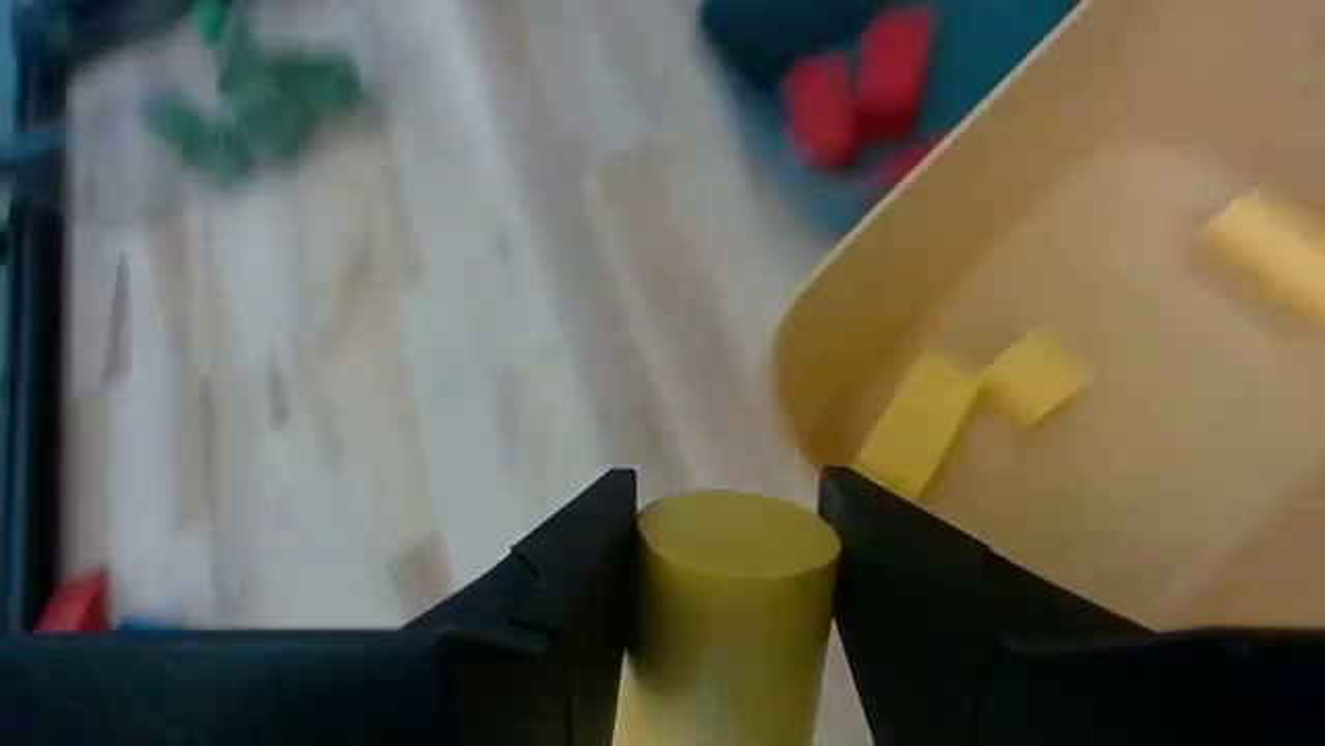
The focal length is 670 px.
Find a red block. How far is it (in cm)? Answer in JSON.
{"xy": [891, 75], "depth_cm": 32.6}
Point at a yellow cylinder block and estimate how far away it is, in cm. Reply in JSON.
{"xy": [742, 550], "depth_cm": 8.4}
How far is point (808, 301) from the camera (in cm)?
24.8
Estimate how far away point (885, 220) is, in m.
0.247
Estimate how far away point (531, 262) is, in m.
0.382
